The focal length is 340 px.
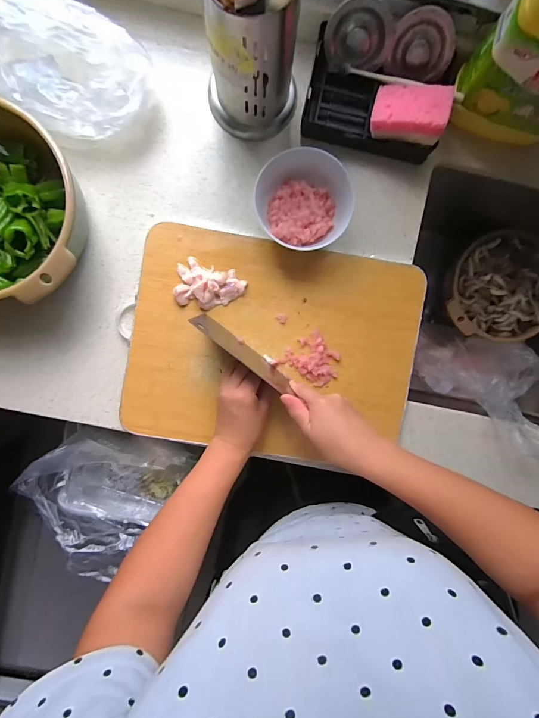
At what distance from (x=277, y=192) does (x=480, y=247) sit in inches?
17.18

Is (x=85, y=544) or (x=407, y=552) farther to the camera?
(x=85, y=544)

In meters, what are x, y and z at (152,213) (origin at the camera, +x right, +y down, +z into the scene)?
(-0.166, -0.206, 0.483)

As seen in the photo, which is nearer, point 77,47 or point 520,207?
point 77,47

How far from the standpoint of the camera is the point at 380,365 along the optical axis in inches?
19.25

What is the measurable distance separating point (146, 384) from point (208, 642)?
0.316 m

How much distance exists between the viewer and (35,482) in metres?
0.490

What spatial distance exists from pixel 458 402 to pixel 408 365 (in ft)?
0.828

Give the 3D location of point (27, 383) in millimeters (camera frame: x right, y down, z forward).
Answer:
(-346, 35, 486)

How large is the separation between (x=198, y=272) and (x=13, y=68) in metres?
0.371

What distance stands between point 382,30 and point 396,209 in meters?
0.210

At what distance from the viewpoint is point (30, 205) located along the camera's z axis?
42.7 centimetres

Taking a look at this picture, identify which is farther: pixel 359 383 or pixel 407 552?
pixel 359 383

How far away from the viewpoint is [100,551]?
0.498m

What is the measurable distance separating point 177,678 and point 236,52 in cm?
52.8

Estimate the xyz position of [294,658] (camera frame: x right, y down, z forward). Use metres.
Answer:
(0.015, 0.176, 0.199)

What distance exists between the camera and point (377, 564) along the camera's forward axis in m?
0.240

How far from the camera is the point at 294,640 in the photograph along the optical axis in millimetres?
208

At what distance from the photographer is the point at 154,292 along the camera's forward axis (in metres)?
0.469

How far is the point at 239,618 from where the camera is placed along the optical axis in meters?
0.220

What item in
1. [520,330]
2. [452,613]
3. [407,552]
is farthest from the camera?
[520,330]

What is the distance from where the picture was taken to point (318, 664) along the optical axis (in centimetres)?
19.4

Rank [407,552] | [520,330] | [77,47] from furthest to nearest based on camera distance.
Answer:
[520,330], [77,47], [407,552]
